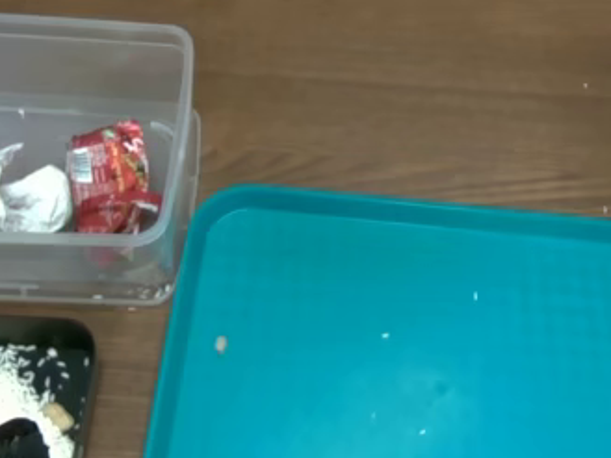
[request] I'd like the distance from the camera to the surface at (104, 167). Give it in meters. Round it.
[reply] 0.50 meters
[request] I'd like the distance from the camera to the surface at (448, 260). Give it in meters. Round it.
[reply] 0.49 meters
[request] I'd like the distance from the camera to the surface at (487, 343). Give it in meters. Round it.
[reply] 0.46 meters
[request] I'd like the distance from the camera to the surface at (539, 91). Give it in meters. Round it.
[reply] 0.59 meters
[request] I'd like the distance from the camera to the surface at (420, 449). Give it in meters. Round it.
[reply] 0.42 meters
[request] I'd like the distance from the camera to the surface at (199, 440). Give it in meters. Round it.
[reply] 0.42 meters
